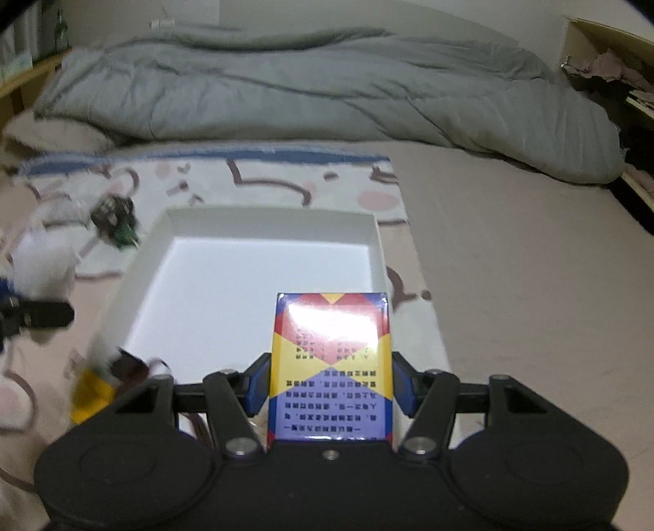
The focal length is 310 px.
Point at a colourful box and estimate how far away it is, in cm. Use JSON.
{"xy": [330, 367], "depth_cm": 12.5}
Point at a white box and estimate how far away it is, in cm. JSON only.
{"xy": [194, 301], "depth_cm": 30.6}
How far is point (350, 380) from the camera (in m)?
0.122
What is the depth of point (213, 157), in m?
0.484
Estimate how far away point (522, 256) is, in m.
0.418
